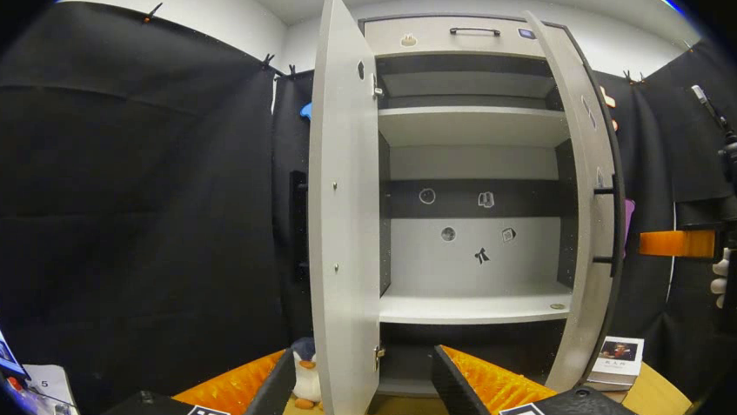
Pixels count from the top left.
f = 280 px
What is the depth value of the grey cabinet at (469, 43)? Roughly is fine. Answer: 0.46 m
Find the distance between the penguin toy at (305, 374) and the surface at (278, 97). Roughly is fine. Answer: 1.27 m
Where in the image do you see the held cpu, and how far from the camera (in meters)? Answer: I don't see any held cpu in this image.
